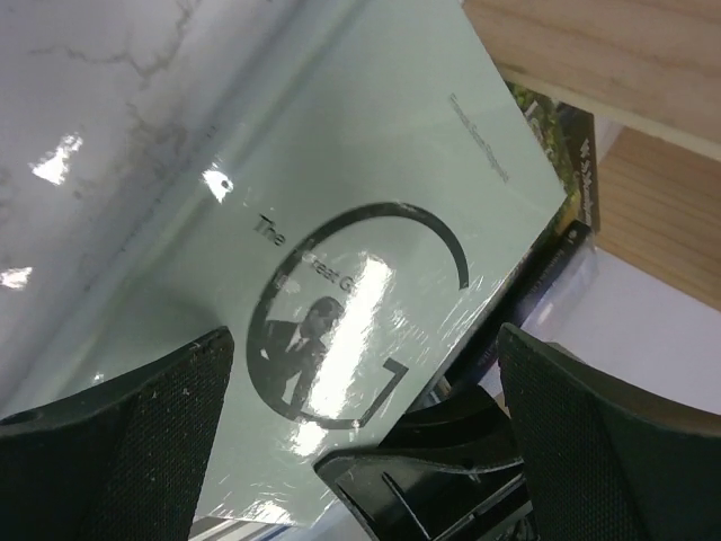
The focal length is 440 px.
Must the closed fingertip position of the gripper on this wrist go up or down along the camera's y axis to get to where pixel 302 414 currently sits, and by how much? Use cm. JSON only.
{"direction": "down", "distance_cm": 4.3}

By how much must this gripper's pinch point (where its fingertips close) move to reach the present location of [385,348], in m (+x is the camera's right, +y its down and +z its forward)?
(0.010, 0.016, 0.048)

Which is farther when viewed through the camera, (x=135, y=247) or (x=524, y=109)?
(x=524, y=109)

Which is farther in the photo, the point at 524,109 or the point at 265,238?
the point at 524,109

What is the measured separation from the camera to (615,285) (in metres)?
0.848

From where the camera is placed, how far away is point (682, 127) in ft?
0.475

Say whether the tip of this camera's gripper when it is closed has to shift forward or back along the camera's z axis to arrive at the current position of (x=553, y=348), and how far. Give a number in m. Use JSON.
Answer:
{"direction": "back", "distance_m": 0.035}

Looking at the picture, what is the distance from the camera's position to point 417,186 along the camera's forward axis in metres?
0.168

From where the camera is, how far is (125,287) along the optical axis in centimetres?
13.9

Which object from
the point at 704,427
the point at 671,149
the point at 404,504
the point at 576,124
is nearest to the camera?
the point at 704,427

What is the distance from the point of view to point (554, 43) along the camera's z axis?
16.9cm

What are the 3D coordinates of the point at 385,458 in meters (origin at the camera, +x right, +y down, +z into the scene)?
(0.009, 0.092, 0.218)

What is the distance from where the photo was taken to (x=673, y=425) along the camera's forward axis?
6.2 centimetres

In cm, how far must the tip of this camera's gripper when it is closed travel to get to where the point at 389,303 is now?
3.9

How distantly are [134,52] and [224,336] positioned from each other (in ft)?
0.270

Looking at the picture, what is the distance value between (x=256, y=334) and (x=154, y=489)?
0.235ft

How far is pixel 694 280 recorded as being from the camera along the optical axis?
43.8 centimetres

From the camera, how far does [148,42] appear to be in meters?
0.115

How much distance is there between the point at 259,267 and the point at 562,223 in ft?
0.856

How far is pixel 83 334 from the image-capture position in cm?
14.5

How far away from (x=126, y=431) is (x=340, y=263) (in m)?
0.096

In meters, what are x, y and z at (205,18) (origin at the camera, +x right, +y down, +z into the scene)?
(-0.045, -0.071, 0.122)

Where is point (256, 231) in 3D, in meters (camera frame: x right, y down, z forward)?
(-0.036, -0.013, 0.144)

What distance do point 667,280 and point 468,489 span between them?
13.83 inches

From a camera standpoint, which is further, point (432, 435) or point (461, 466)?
point (432, 435)

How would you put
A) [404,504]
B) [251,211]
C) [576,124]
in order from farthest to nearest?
[576,124] → [404,504] → [251,211]

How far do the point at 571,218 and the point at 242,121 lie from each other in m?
0.282
